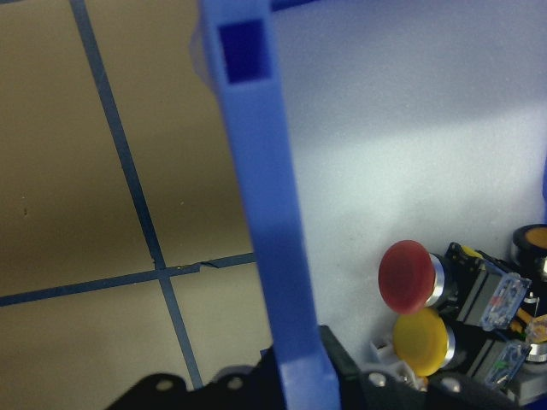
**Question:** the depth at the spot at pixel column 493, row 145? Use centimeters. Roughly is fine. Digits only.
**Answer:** 21

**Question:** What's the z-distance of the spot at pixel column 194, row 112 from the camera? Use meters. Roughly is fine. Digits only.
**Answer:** 0.31

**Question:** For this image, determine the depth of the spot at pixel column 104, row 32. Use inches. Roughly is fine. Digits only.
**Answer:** 11

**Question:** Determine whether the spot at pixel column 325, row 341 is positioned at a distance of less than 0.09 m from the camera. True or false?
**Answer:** false

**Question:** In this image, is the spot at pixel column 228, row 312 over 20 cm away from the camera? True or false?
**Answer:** true

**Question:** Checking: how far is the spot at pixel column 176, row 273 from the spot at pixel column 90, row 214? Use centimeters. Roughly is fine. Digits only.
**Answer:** 9

